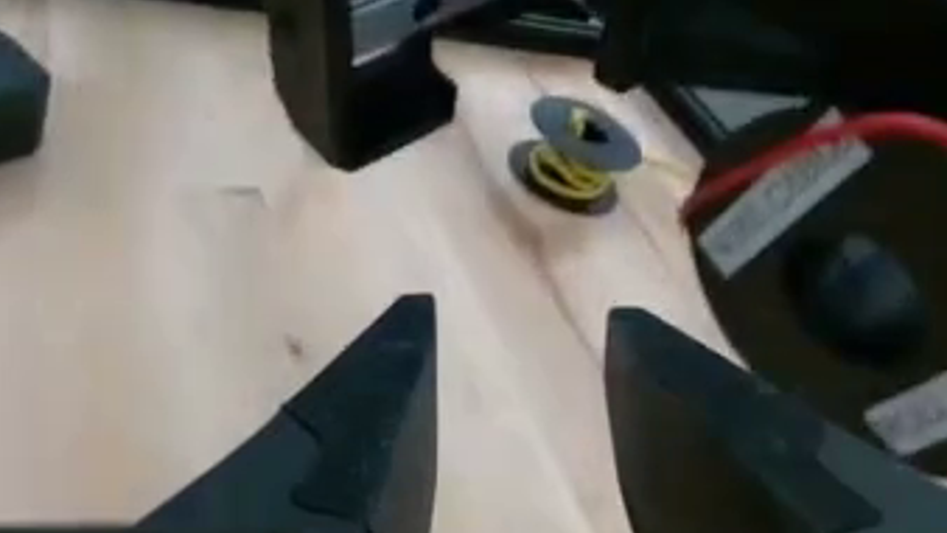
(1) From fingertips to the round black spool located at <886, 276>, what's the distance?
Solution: 3.0 inches.
